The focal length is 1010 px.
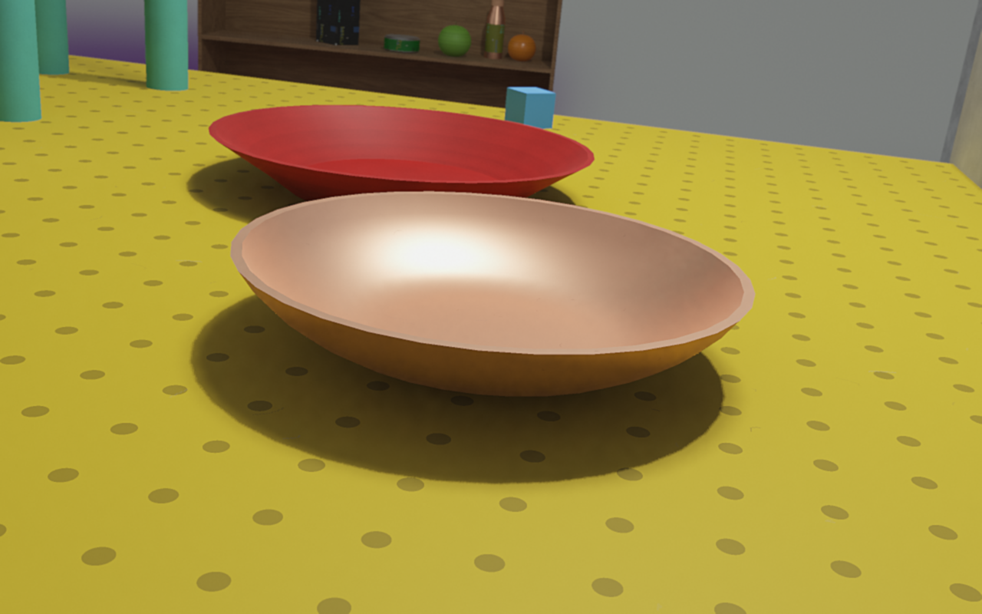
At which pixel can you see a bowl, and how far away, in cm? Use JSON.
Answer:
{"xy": [490, 289], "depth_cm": 33.4}

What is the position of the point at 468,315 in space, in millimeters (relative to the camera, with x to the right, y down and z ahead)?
(-7, 3, 309)

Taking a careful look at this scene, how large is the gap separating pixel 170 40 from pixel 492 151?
0.278 metres

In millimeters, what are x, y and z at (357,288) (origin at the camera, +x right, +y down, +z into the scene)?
(-42, -6, 316)

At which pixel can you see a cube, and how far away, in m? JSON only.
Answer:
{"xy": [530, 107], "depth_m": 0.656}

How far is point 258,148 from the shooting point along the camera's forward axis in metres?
0.465

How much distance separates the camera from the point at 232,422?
0.781 ft

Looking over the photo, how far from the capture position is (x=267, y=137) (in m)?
0.482

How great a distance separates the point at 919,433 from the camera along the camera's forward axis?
0.875 ft

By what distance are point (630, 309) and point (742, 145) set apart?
395 mm

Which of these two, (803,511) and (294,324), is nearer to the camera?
(803,511)

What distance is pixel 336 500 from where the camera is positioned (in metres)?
0.210

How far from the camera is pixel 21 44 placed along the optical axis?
1.731 feet

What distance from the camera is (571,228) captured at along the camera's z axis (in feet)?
1.145

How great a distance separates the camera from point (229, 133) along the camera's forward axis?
453mm

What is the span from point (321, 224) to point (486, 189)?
0.092m

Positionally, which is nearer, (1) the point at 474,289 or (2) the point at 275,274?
(2) the point at 275,274

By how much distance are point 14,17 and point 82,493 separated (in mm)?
404

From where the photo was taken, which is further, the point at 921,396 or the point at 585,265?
the point at 585,265
